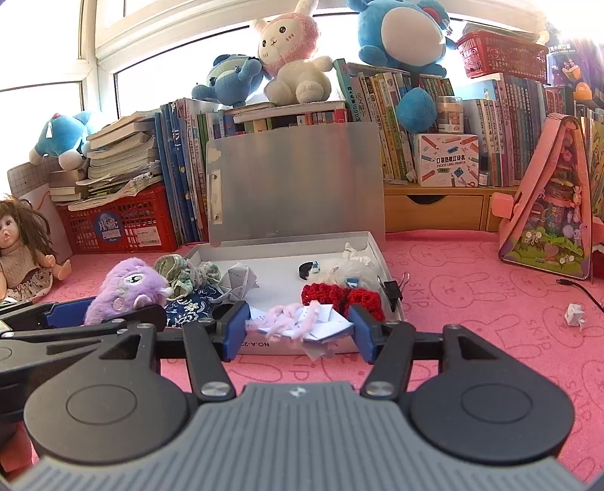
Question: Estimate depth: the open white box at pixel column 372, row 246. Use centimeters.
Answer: 41.6 cm.

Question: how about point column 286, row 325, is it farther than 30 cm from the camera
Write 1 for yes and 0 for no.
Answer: 0

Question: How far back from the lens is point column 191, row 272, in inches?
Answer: 13.8 in.

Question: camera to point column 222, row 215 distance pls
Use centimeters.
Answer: 50.5 cm.

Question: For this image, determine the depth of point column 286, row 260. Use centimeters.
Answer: 45.8 cm.

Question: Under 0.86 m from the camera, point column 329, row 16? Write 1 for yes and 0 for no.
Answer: 1

